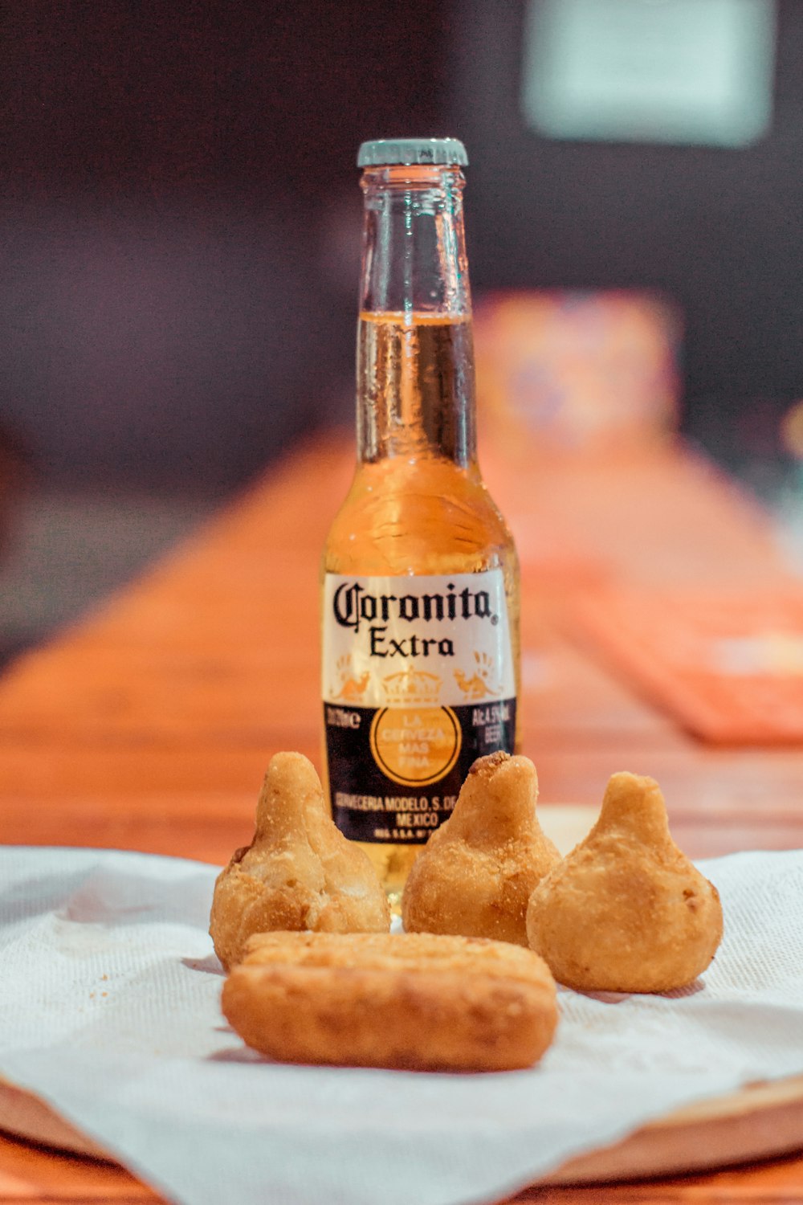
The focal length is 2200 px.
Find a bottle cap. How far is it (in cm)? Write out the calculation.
Position in the image: (410, 152)
Edges: (358, 154), (465, 151)
Apparent span = √((465 - 358)² + (154 - 151)²) = 107 px
Physical span ≈ 2.7 cm
Distance from the camera = focal length · physical span / apparent span = 2200 · 2.7 / 107 = 55.5 cm
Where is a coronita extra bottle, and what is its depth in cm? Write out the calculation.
Position in the image: (413, 530)
Edges: (395, 898), (419, 139)
Apparent span = √((419 - 395)² + (898 - 139)²) = 759 px
Physical span ≈ 19.2 cm
Distance from the camera = focal length · physical span / apparent span = 2200 · 19.2 / 759 = 55.7 cm
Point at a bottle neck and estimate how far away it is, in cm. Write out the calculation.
Position in the image: (415, 318)
Edges: (413, 166), (415, 458)
Apparent span = √((415 - 413)² + (458 - 166)²) = 292 px
Physical span ≈ 7.6 cm
Distance from the camera = focal length · physical span / apparent span = 2200 · 7.6 / 292 = 57.3 cm
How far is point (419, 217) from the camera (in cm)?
57.4
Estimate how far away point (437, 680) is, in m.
0.537
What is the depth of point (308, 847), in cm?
49.7
